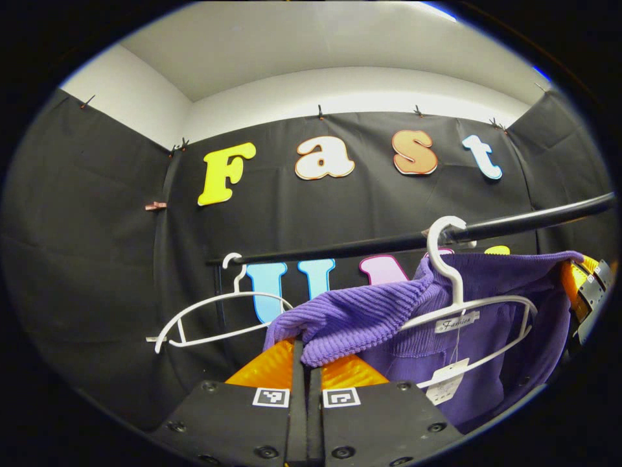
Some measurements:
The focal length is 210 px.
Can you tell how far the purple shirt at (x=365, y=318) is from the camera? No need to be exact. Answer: 0.12 m.
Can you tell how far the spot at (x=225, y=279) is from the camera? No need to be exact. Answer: 0.76 m.
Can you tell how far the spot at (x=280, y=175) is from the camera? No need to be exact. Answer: 0.79 m.
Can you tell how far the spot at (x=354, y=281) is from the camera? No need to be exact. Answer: 0.67 m.
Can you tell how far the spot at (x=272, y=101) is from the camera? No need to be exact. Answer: 1.32 m.
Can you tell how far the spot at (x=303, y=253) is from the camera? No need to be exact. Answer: 0.27 m.
